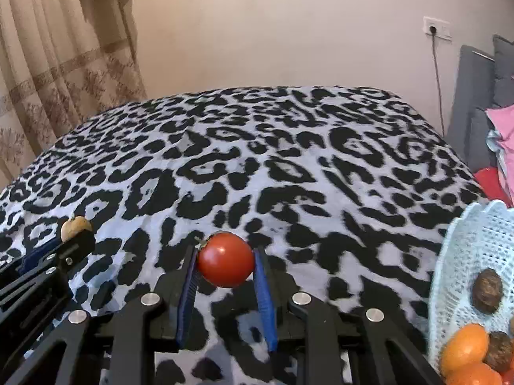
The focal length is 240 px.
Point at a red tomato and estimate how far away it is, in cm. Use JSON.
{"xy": [227, 259], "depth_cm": 10.5}
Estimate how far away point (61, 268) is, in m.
0.118
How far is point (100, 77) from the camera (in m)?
0.812
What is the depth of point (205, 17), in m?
0.893
